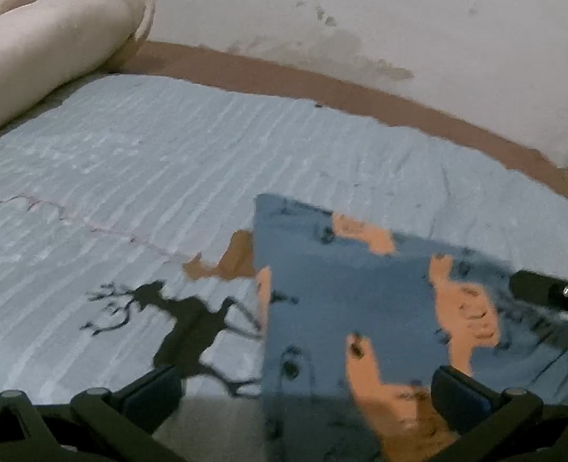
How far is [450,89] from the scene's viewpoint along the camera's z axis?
4.147 feet

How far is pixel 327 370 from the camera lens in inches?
6.32

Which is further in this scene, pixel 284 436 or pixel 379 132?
pixel 379 132

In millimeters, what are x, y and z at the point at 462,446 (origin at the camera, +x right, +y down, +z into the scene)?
(36, 43, 65)

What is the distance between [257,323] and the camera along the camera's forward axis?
19.6cm

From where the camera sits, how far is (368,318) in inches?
7.33

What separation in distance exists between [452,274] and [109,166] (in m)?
0.30

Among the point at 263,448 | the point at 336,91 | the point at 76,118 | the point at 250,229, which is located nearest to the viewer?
the point at 263,448

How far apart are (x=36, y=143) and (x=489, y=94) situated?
1392 mm

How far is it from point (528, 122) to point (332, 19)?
2.662 feet

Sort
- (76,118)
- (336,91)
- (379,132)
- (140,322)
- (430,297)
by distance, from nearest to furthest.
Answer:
(140,322)
(430,297)
(76,118)
(379,132)
(336,91)

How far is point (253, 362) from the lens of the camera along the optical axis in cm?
17.2

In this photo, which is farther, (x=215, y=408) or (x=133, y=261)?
(x=133, y=261)

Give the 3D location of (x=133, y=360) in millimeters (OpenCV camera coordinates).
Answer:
(-66, 54, 155)

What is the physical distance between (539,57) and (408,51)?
501mm

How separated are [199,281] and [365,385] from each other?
109mm

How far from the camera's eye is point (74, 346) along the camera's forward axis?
149 millimetres

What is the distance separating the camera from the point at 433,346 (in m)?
0.18

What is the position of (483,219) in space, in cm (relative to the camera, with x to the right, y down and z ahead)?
(22.1, -1.7, 39.7)

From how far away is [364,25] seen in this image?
4.025 ft

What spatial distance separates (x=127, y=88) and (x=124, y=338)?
0.51m

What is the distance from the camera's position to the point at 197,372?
160mm

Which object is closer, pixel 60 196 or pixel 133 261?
pixel 133 261
